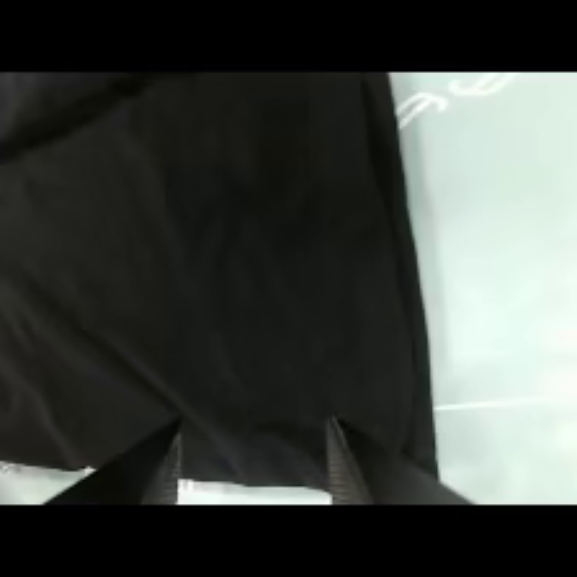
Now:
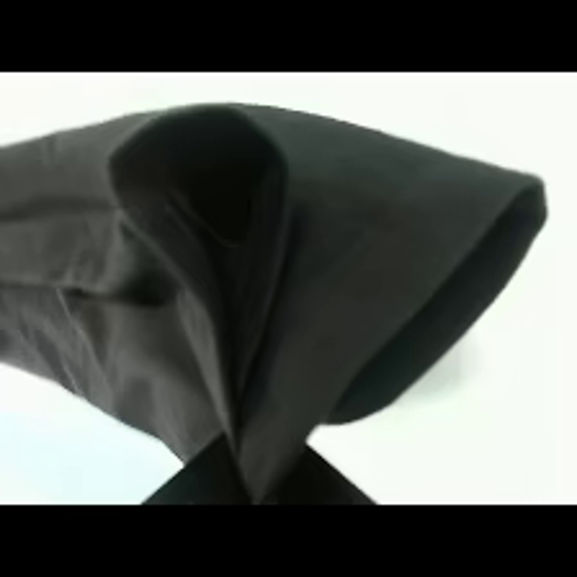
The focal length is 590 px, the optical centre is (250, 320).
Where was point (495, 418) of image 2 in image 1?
out of view
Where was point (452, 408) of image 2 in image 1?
out of view
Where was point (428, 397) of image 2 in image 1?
out of view
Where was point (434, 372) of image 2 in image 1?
out of view
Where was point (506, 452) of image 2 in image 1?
out of view
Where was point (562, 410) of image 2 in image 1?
out of view
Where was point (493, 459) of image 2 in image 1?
out of view
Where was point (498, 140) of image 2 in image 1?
out of view
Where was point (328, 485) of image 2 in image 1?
on the gripper
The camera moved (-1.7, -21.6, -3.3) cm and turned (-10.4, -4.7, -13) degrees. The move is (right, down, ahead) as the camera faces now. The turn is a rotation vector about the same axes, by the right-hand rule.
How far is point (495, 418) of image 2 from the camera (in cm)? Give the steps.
Match in image 1: out of view, so can't triangulate
Estimated depth ≈ 22.8 cm
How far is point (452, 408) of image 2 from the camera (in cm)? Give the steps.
Match in image 1: out of view, so can't triangulate
Estimated depth ≈ 24.0 cm
